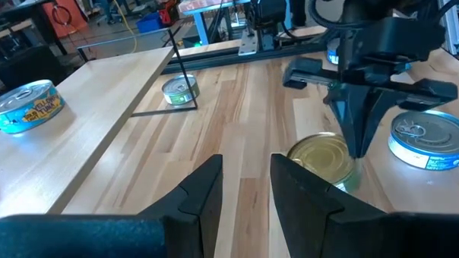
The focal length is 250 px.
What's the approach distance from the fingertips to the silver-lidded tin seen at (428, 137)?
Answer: 0.188 m or so.
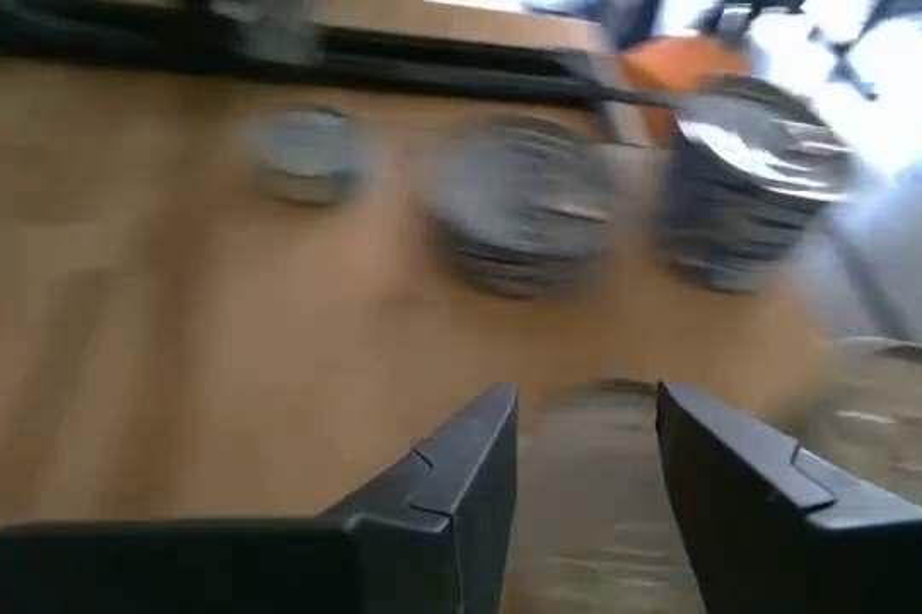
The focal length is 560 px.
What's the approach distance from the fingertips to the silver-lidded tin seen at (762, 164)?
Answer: 0.132 m or so.
